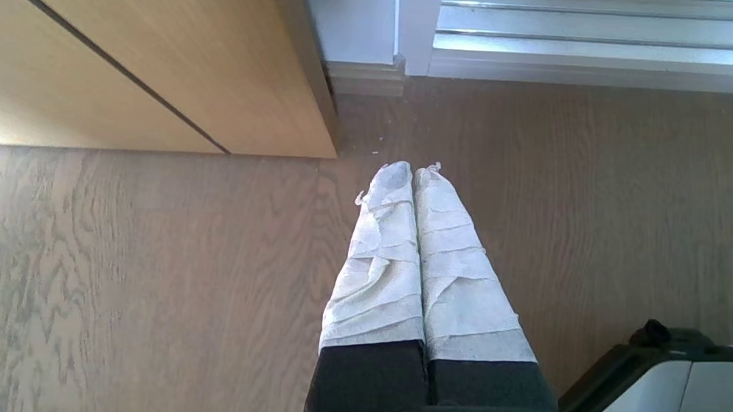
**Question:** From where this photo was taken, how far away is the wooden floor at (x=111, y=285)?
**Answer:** about 691 mm

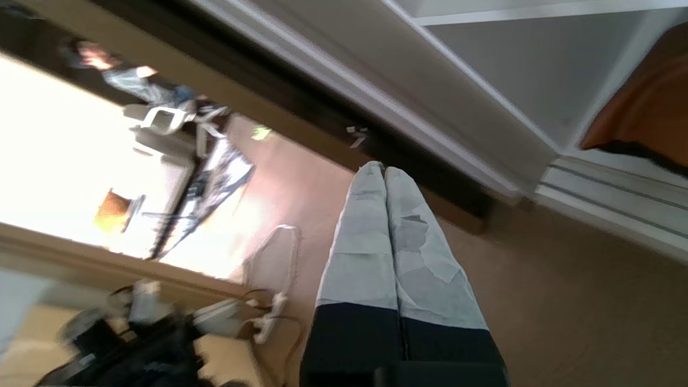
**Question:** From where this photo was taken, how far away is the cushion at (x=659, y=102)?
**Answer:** about 568 mm

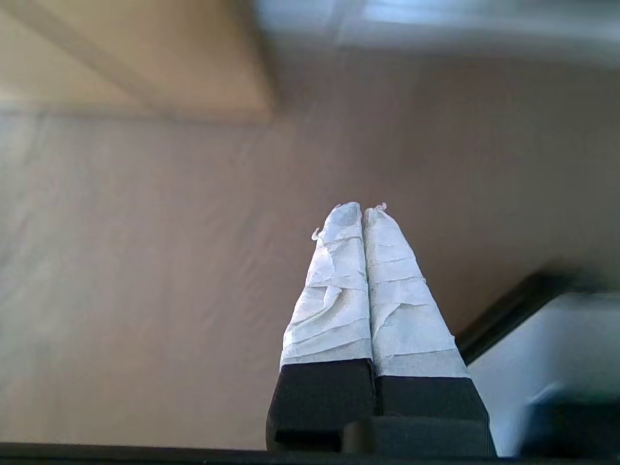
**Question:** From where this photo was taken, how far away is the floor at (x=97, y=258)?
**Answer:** about 693 mm

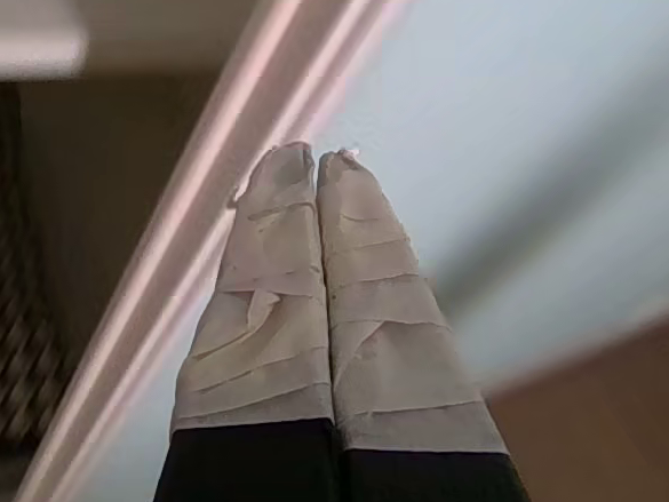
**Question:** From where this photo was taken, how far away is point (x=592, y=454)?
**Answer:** about 1116 mm

